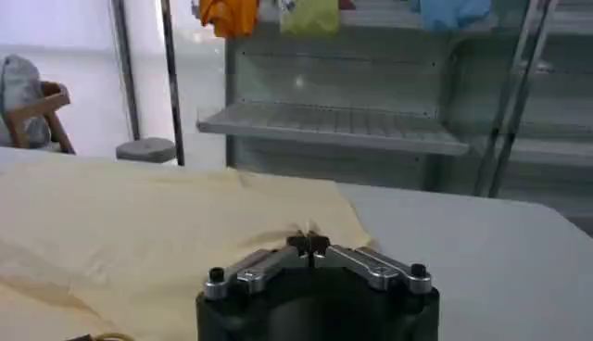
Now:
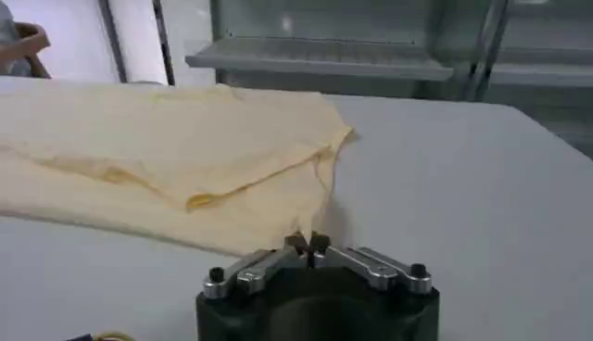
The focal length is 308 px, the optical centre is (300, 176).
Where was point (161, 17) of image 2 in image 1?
[175, 81]
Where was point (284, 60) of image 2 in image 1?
[296, 129]
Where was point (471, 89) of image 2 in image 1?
[490, 165]
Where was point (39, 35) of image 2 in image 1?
[61, 94]
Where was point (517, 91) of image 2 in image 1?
[535, 164]
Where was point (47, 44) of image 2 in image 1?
[67, 102]
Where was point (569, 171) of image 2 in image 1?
out of view
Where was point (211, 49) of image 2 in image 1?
[223, 114]
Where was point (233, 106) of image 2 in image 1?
[238, 195]
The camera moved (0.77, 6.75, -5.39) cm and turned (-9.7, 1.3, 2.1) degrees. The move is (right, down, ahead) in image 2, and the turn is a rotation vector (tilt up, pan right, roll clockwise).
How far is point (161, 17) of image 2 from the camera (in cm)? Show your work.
In image 1: (175, 81)
Lens distortion: small
Without the rotation = (175, 81) rotated by (9.7, -1.3, -2.1) degrees = (153, 24)
Parallax in x = 153 − 161 = -8 px, too small to triangulate
Estimated depth ≈ 92.7 cm
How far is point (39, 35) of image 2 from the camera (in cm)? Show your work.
In image 1: (61, 94)
Lens distortion: small
Without the rotation = (61, 94) rotated by (9.7, -1.3, -2.1) degrees = (30, 43)
Parallax in x = 30 − 39 = -9 px, too small to triangulate
Estimated depth ≈ 136.0 cm
